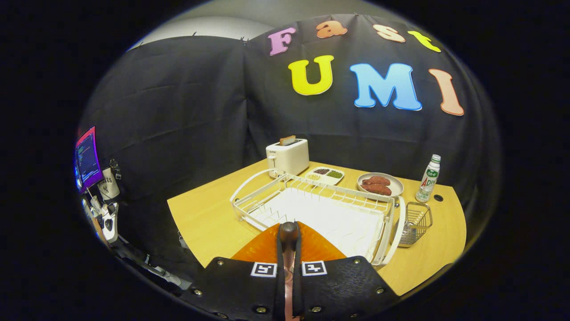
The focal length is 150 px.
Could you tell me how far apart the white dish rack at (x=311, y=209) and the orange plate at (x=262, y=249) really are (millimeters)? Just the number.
369
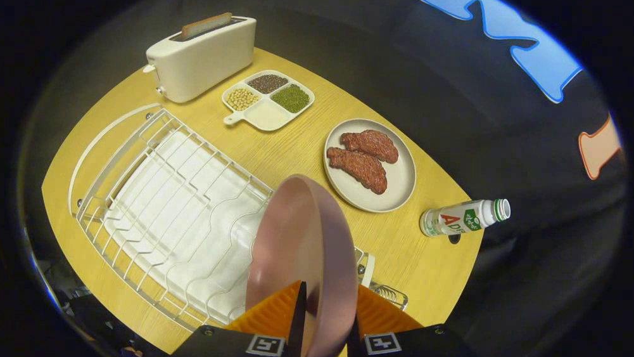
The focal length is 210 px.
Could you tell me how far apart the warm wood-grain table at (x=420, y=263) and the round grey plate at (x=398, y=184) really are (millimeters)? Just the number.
197
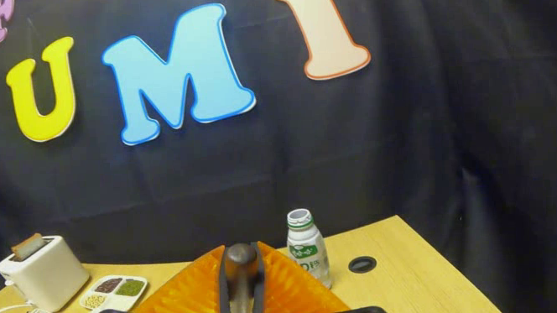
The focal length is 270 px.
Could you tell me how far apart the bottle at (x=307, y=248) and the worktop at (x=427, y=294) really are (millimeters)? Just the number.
230
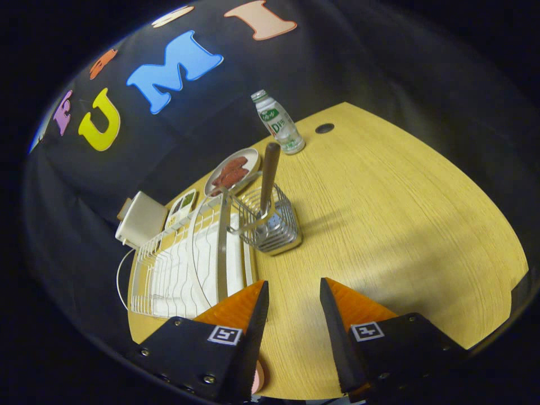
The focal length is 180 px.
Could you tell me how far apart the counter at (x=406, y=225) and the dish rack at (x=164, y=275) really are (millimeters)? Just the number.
573
